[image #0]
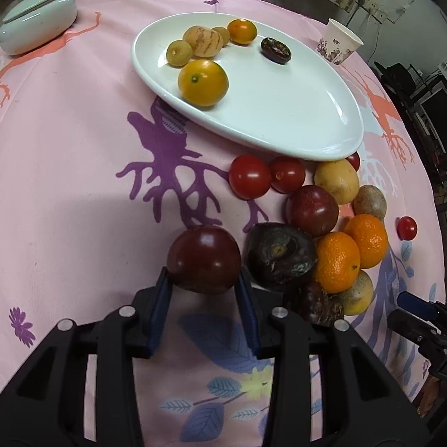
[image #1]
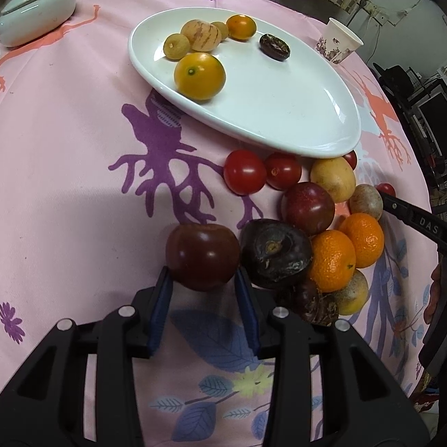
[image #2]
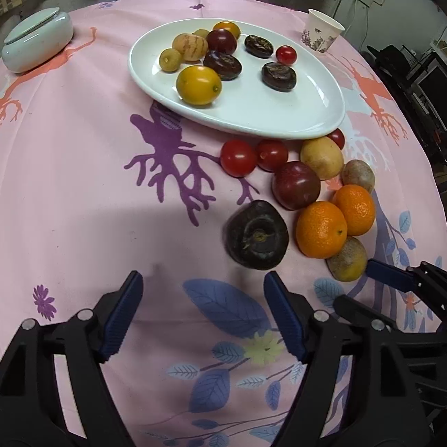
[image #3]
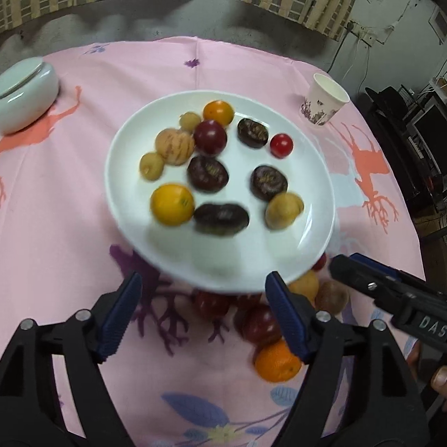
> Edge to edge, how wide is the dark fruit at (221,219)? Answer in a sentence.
The real-world width of the dark fruit at (221,219) is close to 3.0 cm.
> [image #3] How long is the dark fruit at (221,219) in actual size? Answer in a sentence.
The true length of the dark fruit at (221,219), not its pixel size, is 4.9 cm.
